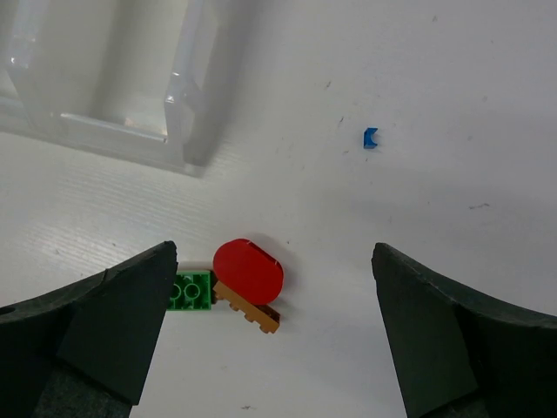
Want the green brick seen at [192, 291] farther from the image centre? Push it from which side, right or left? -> right
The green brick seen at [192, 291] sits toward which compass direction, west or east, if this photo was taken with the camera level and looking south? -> east
